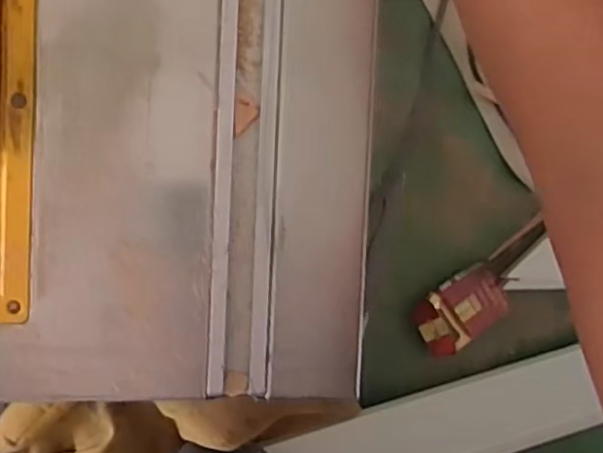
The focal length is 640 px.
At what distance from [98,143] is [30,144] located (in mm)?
37

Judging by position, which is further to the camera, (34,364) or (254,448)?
(254,448)

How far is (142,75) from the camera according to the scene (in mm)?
350

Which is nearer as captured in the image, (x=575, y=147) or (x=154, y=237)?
(x=575, y=147)

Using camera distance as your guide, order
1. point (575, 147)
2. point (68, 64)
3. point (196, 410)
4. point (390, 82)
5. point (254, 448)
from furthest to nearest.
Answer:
point (390, 82) → point (254, 448) → point (196, 410) → point (68, 64) → point (575, 147)

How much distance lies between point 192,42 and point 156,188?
0.276ft

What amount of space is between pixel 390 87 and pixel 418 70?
0.032 meters

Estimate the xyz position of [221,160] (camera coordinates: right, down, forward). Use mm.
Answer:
(-46, -37, 364)

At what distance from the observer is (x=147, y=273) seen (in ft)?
1.164

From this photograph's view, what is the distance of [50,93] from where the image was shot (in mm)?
339

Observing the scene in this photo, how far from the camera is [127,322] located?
353 mm

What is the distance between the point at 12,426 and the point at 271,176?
348 millimetres

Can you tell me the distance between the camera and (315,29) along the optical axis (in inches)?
14.64

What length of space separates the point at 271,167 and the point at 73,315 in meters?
0.140

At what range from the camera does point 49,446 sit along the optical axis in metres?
0.578

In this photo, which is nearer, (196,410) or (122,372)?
(122,372)

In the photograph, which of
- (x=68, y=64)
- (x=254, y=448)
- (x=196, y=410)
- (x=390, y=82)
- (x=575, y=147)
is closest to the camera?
(x=575, y=147)

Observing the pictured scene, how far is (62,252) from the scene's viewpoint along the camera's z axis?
34.4 centimetres

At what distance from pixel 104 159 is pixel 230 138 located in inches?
2.84

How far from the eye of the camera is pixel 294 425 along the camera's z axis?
619 mm

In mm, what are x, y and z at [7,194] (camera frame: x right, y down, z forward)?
(-162, -17, 339)

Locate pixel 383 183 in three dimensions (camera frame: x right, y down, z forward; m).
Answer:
(0.085, -0.046, 0.689)

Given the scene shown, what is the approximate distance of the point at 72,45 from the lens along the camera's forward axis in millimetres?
340
